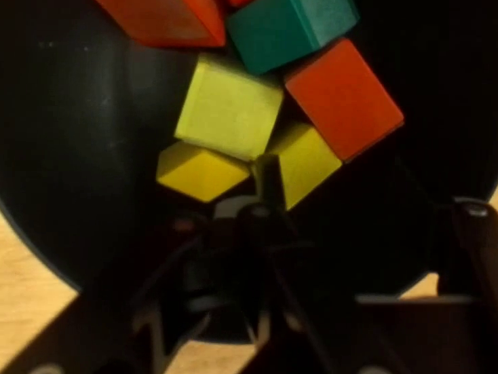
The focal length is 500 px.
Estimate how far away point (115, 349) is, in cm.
8.2
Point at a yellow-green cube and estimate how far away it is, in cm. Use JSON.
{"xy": [230, 106], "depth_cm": 17.9}
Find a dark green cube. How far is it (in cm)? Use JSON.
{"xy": [295, 18], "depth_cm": 16.1}
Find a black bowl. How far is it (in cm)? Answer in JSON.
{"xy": [44, 172], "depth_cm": 16.1}
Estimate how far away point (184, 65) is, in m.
0.20
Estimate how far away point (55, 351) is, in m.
0.08
